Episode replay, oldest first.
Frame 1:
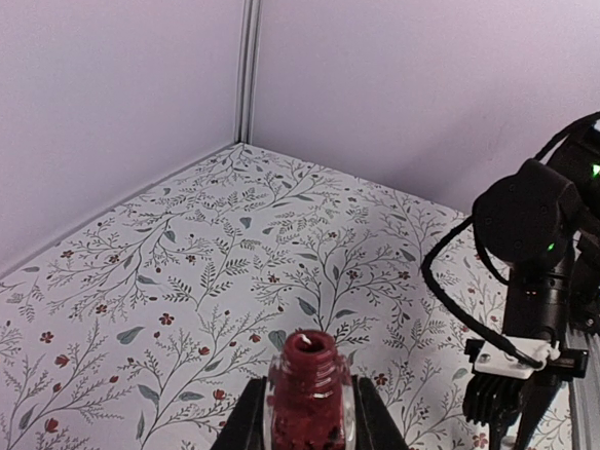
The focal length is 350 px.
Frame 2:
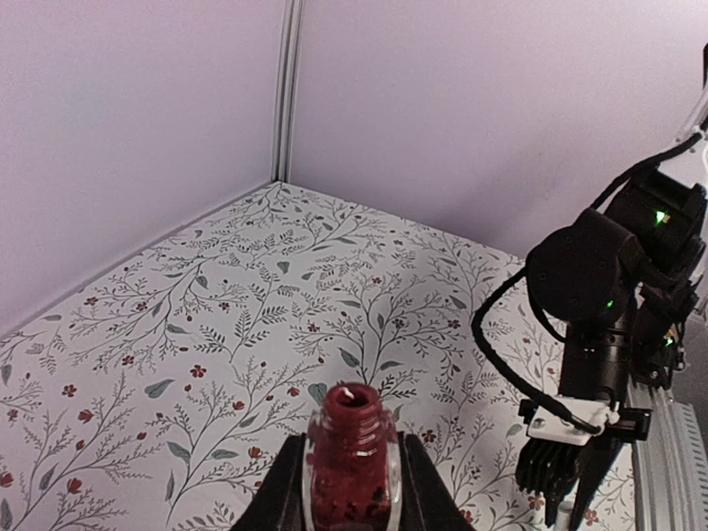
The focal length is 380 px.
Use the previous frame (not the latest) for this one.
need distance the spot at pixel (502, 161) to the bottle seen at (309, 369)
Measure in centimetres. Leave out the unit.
69
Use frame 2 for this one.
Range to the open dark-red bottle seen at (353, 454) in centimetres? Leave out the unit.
7
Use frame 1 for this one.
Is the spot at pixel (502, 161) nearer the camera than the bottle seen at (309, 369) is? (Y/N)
N.
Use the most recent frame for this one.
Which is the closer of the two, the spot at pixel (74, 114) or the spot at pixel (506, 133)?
spot at pixel (74, 114)
